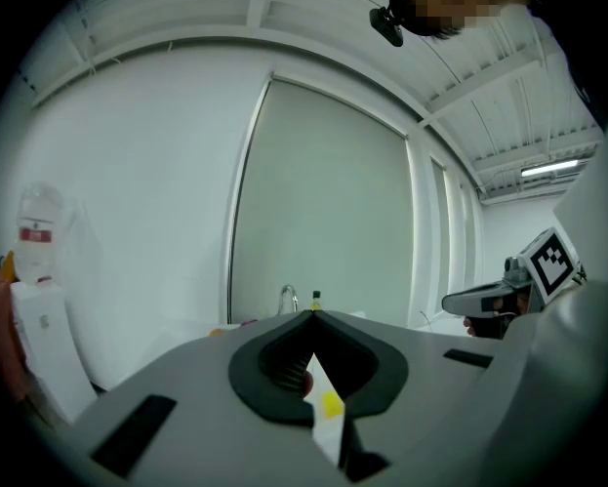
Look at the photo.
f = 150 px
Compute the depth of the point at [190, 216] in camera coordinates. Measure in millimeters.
532
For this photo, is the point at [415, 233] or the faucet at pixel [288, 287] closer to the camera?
faucet at pixel [288, 287]
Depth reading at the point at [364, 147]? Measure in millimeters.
1081
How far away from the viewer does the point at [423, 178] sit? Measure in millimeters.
1199
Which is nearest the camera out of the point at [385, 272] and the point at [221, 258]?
point at [221, 258]
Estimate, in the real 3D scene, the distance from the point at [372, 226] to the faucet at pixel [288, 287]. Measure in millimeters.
823
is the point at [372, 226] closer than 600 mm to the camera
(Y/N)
N.
